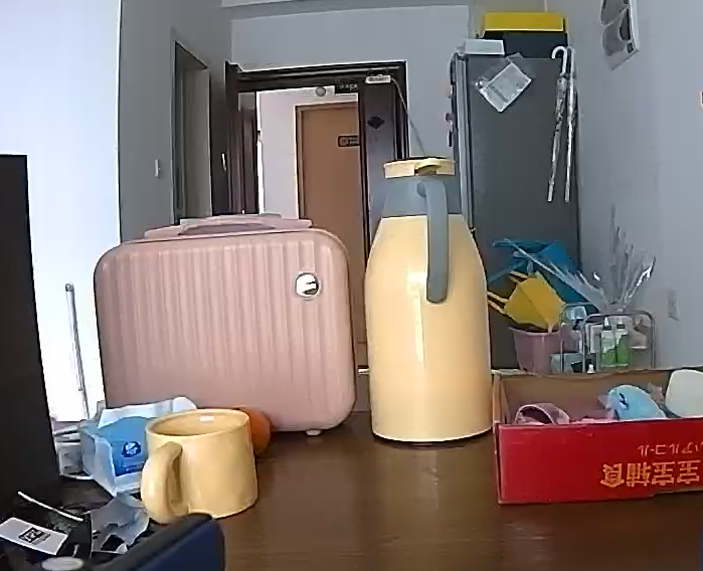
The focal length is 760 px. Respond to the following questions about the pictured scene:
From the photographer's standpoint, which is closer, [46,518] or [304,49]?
[46,518]

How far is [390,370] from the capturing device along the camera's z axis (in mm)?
825

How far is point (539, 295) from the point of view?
9.832ft

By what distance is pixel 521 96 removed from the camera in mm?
3384

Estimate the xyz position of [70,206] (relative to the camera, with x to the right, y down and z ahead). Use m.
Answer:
(-1.203, -0.343, 3.047)

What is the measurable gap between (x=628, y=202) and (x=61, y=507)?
7.982 ft

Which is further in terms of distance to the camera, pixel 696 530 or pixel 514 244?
pixel 514 244

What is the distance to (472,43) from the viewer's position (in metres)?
3.472

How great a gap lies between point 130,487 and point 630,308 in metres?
2.315

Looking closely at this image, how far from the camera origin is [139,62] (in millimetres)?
3280

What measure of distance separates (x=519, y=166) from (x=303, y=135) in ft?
7.980

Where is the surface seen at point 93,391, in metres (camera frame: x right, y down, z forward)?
(-1.128, 0.439, 3.105)

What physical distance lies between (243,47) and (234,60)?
0.112 m

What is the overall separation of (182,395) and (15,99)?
8.868 feet

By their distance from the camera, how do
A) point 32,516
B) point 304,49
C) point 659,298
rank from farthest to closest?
point 304,49, point 659,298, point 32,516

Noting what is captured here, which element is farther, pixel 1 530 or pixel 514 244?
pixel 514 244

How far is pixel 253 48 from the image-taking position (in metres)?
5.131

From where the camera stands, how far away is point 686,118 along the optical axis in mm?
2004

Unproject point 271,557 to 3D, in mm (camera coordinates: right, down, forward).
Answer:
(-65, 202, 538)

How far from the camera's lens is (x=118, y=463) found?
2.223ft

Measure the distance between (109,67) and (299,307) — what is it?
2.549 m

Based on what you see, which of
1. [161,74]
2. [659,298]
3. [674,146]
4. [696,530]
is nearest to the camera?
[696,530]

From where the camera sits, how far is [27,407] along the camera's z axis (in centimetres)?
64.0
